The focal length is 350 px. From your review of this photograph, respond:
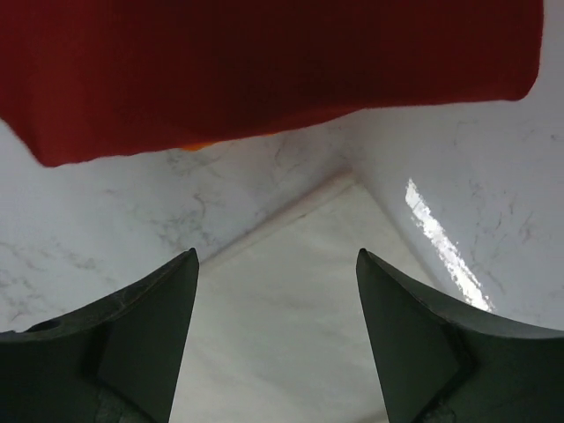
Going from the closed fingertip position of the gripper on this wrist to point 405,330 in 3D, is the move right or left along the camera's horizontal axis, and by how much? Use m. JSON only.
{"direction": "right", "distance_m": 0.036}

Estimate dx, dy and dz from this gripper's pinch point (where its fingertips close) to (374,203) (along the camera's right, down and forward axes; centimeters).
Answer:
(5.1, -2.6, 3.2)

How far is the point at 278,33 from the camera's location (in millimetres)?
112

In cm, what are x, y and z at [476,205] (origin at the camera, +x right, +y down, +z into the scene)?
(9.9, -0.3, 17.2)

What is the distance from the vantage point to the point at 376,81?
114 mm

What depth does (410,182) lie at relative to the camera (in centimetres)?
17.6

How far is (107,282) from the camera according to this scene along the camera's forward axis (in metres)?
0.230

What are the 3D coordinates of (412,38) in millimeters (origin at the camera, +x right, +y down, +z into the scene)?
(42, -55, 107)

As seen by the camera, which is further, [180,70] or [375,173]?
[375,173]

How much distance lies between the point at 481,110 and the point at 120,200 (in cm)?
20.5

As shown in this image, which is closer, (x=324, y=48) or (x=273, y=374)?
(x=324, y=48)

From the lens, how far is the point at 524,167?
0.164 metres

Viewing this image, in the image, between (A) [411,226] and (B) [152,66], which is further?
(A) [411,226]

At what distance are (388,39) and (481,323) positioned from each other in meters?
0.087

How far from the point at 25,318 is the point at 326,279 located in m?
0.226

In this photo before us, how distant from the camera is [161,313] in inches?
4.12

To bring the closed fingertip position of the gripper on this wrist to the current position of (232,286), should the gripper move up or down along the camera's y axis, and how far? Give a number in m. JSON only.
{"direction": "down", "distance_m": 0.025}

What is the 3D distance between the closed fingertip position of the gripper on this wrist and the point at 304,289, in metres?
0.060

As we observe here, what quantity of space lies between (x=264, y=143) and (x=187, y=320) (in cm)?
9.9

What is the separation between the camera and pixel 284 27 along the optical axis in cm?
11.1

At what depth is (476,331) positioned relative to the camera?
0.066 m

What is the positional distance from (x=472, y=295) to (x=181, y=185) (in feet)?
0.567

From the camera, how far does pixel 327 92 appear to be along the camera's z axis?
0.117 meters

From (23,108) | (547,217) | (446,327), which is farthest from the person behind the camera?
(547,217)

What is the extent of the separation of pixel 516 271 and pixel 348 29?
0.492ft

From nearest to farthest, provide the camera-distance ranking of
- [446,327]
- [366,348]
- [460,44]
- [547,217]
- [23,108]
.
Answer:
1. [446,327]
2. [460,44]
3. [23,108]
4. [547,217]
5. [366,348]

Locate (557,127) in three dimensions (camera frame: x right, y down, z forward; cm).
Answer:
(12.8, -3.9, 15.7)
